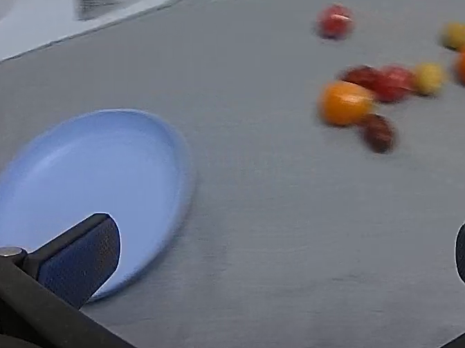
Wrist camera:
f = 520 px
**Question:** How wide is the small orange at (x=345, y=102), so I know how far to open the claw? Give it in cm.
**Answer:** 4.1 cm

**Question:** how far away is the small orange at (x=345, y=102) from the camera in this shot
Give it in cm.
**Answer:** 41.2 cm

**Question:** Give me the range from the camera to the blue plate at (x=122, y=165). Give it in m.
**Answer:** 0.432 m

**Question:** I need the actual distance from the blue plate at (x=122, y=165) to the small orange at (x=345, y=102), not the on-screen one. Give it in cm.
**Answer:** 19.9 cm

